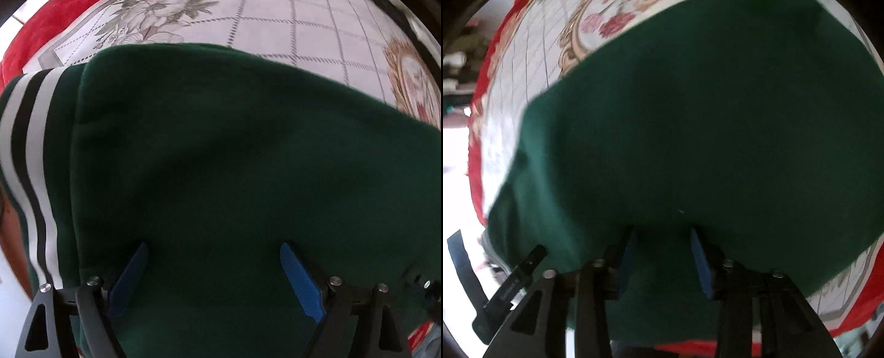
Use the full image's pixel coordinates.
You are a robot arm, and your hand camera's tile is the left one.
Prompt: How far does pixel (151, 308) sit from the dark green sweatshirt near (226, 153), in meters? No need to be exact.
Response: Looks like 0.11m.

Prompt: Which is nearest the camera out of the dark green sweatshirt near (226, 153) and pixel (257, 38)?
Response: That would be the dark green sweatshirt near (226, 153).

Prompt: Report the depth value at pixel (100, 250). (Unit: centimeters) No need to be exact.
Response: The depth is 10cm.

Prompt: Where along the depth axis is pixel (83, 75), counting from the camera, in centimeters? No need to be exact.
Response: Maybe 8cm.

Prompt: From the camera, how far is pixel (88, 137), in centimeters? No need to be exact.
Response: Its depth is about 9cm.

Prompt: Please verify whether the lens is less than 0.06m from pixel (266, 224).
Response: No

